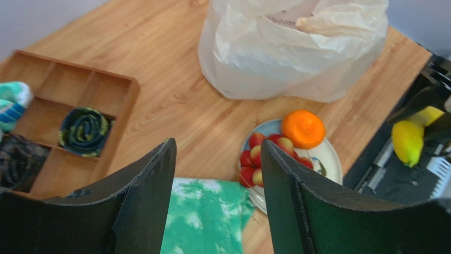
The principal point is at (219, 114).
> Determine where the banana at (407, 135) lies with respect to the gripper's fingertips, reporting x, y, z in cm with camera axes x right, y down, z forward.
(23.8, 0.7, 17.0)
